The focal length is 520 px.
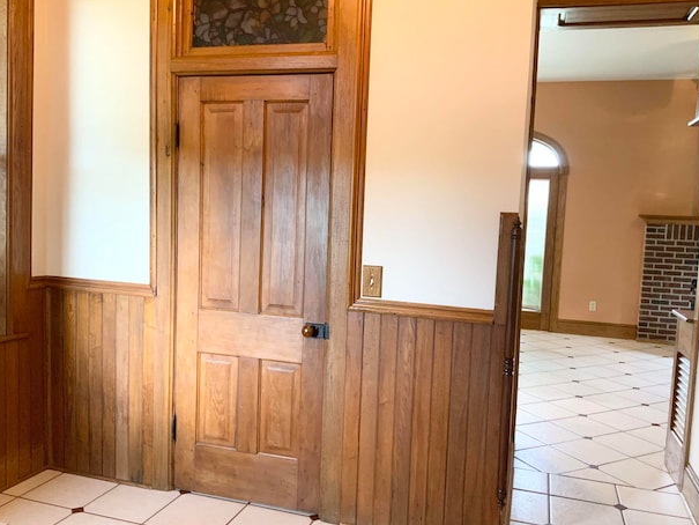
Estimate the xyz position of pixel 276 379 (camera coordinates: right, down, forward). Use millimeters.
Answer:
(-337, 543, 2403)

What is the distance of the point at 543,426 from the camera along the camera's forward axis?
3.63 metres

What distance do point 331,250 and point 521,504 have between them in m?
1.61

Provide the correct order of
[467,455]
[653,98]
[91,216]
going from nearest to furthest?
[467,455], [91,216], [653,98]

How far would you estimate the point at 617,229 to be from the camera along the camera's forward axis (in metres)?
6.46

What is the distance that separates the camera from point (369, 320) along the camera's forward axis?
2242 mm

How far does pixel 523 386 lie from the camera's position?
4520mm

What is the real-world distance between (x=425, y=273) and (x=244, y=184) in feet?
3.03

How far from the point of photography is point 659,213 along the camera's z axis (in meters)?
6.31

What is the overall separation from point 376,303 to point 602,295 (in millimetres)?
5301

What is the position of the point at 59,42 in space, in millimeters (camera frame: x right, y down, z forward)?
(-1445, -1097, 2607)

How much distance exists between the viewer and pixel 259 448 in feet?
8.03

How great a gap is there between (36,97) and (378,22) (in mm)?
1725

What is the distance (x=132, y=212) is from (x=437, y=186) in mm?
1480

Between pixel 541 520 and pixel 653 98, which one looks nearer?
pixel 541 520

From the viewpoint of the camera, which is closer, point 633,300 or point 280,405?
point 280,405

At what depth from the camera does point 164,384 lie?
2554 millimetres

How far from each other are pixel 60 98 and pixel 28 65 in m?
0.19

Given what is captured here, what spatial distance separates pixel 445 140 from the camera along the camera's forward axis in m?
2.11

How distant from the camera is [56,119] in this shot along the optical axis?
2642 mm

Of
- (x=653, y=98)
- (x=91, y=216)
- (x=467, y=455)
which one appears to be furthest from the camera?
(x=653, y=98)

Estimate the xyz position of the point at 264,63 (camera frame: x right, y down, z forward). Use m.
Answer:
(-0.38, -0.88, 2.29)

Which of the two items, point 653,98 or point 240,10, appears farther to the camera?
point 653,98
